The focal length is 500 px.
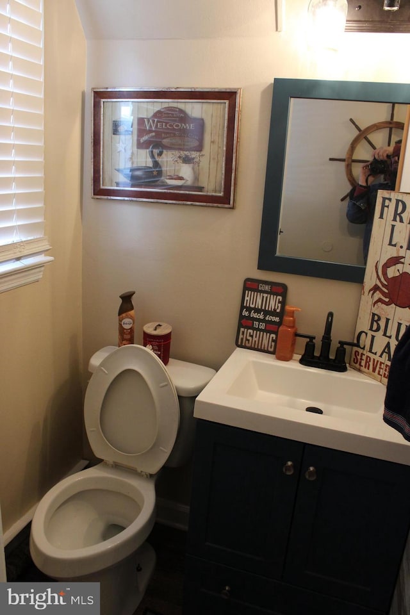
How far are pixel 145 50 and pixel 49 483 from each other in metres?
1.66

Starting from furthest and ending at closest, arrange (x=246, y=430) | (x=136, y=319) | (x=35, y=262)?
(x=136, y=319), (x=35, y=262), (x=246, y=430)

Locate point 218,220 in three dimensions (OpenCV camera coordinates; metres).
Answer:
(0.05, -0.31, 1.79)

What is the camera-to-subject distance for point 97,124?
184cm

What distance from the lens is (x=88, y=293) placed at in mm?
2031

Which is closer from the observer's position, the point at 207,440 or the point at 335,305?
the point at 207,440

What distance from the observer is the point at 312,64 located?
5.13 ft

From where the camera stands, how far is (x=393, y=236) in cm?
155

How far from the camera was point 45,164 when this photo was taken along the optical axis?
5.57 ft

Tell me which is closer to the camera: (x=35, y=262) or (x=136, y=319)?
(x=35, y=262)

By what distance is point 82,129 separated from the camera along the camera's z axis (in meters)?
1.86

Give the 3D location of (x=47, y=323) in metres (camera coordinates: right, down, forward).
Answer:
(-0.58, 0.06, 1.83)

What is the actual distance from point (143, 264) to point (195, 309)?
0.87ft

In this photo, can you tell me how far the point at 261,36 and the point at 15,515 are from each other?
1831 mm

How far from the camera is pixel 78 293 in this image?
2.02 metres

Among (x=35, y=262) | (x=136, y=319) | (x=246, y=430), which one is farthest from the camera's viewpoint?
(x=136, y=319)

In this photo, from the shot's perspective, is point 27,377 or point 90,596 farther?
point 27,377

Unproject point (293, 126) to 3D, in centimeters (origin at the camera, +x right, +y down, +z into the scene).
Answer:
(29, -59, 162)

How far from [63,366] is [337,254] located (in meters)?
1.13

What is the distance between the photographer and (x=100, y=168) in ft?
6.15

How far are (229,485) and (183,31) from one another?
146 cm

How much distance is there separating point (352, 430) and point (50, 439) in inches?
47.5

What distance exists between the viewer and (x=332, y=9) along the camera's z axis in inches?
56.1
